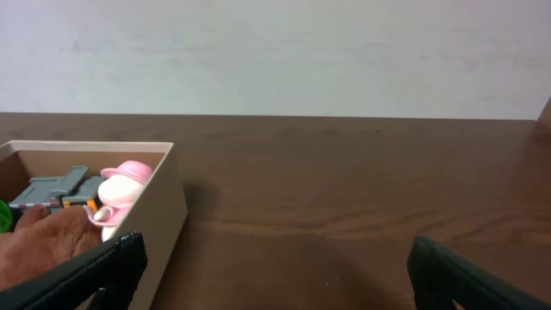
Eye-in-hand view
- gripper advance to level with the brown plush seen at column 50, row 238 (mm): 101
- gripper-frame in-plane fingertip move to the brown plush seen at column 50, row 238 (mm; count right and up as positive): [-180, -83]
